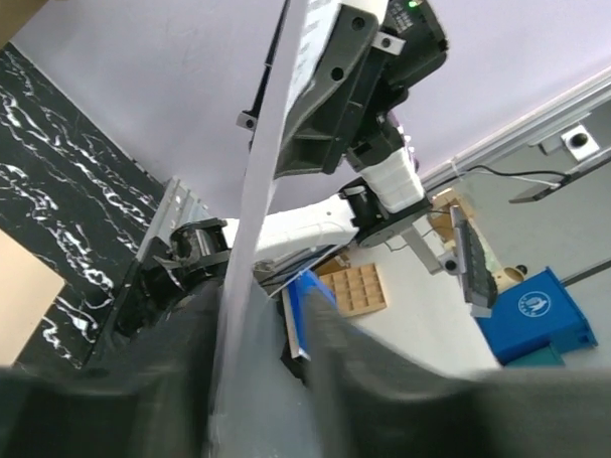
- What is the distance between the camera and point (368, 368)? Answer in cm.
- About 7.5 centimeters
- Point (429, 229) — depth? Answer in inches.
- About 38.3 inches
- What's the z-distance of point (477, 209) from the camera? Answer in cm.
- About 352.1 centimeters
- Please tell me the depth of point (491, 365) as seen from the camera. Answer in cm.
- About 245.8 centimeters
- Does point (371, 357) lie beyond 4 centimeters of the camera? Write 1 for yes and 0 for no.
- 1
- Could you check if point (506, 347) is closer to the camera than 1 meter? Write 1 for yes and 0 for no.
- 0
